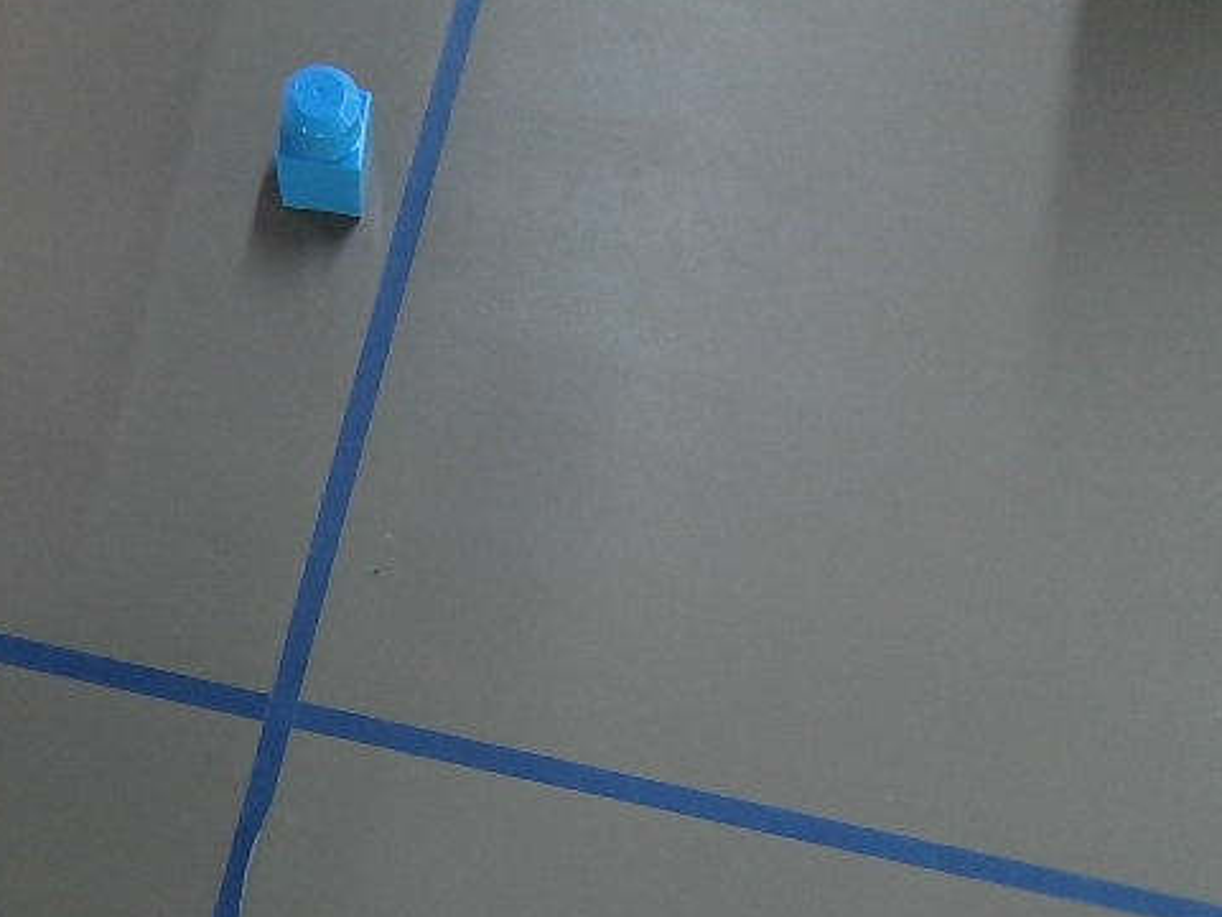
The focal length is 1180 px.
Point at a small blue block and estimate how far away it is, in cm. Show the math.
Location: (324, 151)
Edge pixels: (281, 134), (369, 144)
Apparent size = √((369 − 281)² + (144 − 134)²) = 89 px
True size ≈ 3.1 cm
Depth = focal length × true size / apparent size = 1180 × 3.1 / 89 = 41.1 cm
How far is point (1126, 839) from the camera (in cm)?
44.7
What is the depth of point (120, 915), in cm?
40.6
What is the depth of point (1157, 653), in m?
0.461
